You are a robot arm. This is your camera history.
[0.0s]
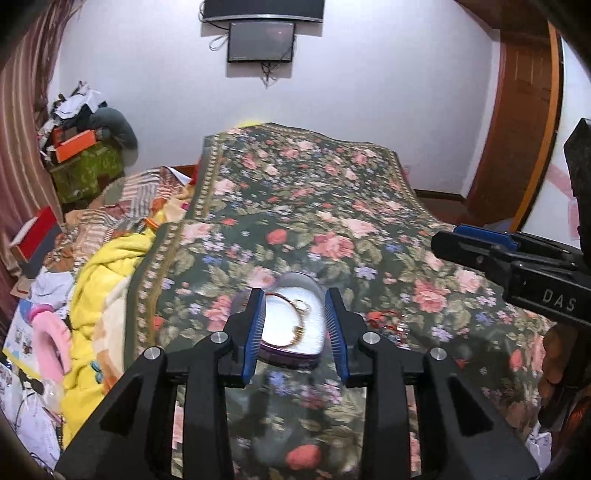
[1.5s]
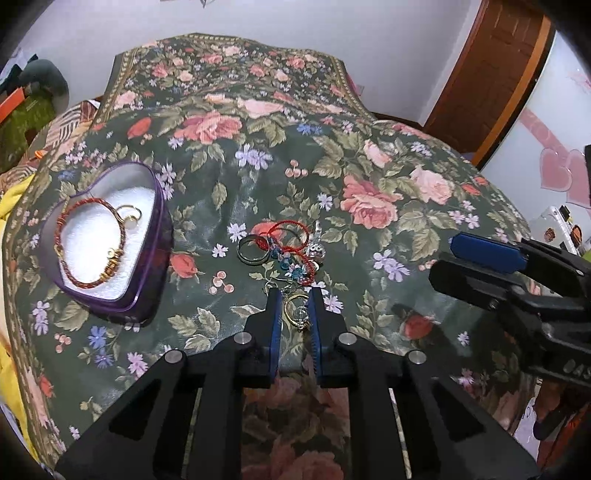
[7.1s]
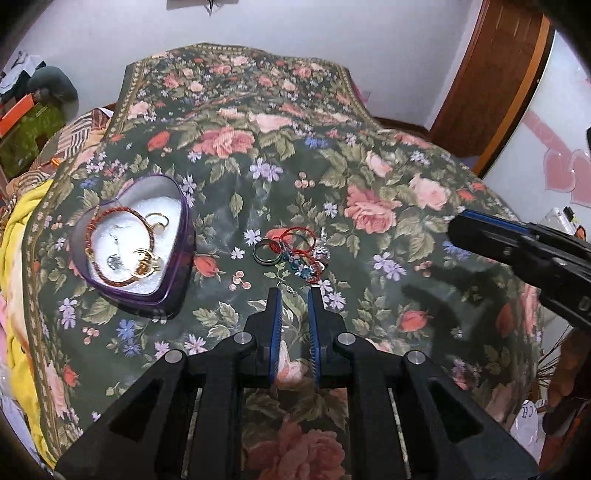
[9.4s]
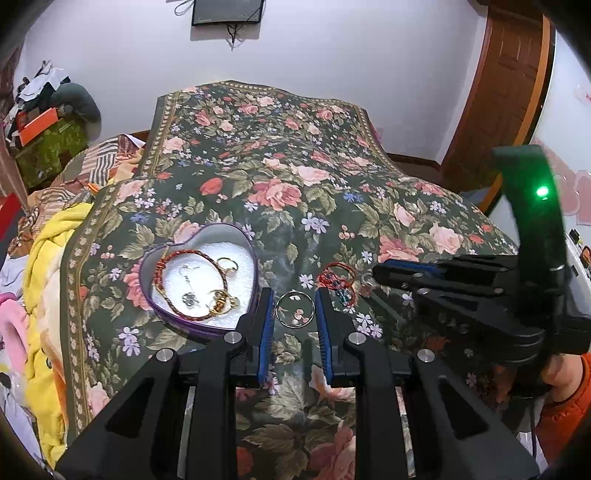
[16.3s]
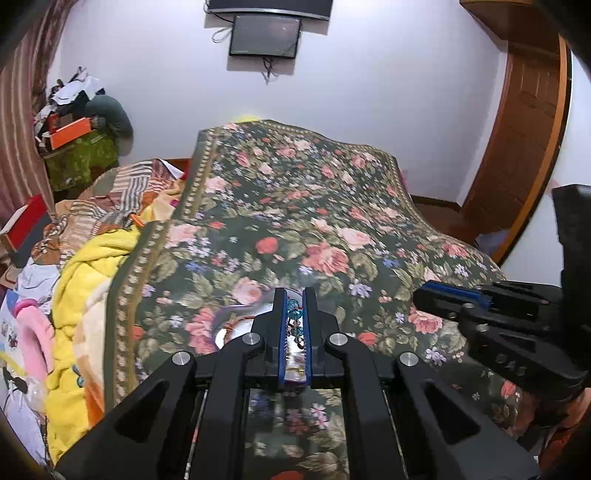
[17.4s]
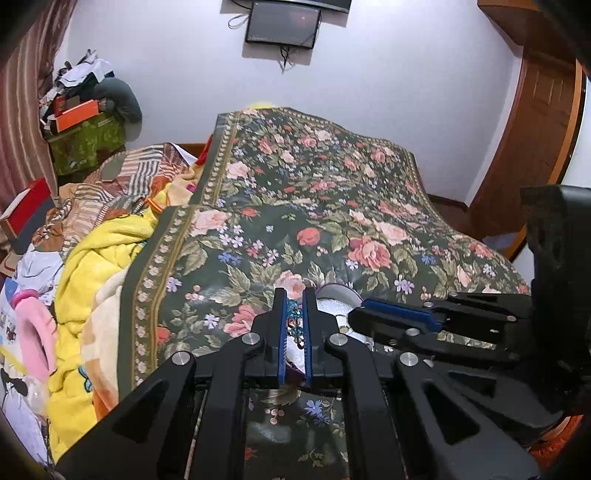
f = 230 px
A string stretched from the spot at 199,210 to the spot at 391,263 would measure 26.7 cm.
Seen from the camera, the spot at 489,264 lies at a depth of 27.4 cm.
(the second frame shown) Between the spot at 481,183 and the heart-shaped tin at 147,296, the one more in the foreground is the heart-shaped tin at 147,296.
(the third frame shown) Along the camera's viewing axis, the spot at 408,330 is 14.3 cm out.
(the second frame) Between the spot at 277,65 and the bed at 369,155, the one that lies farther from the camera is the spot at 277,65.
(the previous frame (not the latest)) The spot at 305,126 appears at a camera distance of 141.2 cm.
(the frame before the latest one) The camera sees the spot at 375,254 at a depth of 31.7 cm.
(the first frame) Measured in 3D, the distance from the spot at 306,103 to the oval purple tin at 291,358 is 152.4 cm.
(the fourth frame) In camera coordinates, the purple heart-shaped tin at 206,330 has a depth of 13.9 cm.
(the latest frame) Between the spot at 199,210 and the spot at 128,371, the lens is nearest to the spot at 128,371.
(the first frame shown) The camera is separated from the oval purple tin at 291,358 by 18.5 cm.
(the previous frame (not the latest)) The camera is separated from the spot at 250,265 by 27.8 cm.
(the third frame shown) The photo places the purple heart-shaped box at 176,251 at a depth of 12.5 cm.
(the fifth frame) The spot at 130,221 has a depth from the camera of 61.7 cm.
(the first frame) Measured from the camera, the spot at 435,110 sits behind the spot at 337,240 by 107.1 cm.
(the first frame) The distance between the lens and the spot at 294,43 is 103.5 cm.
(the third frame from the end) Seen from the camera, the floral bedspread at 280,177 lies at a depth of 28.7 cm.
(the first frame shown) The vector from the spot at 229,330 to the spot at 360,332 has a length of 5.3 cm.
